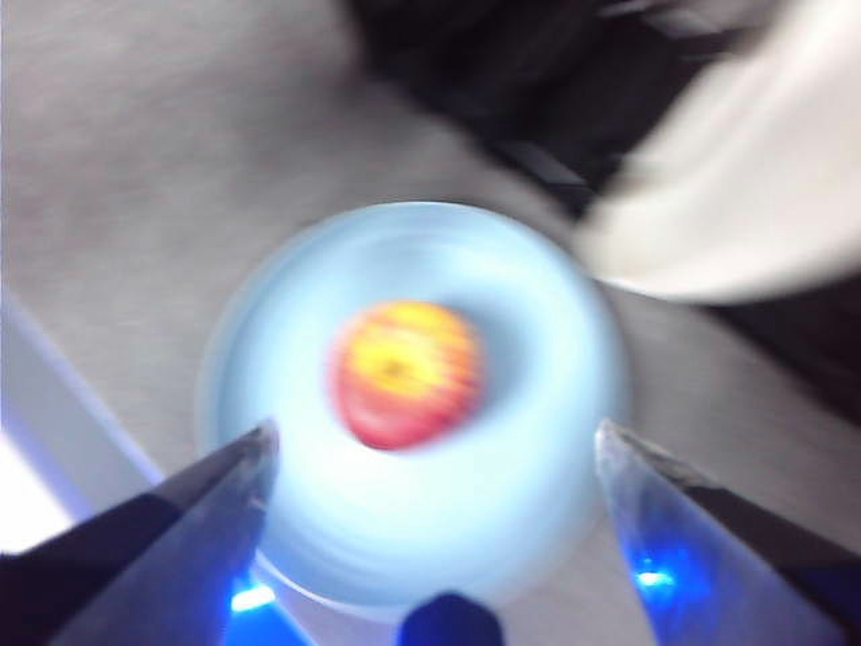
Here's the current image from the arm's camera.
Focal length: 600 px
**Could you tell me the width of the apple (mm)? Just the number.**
65

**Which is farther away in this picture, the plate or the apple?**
plate

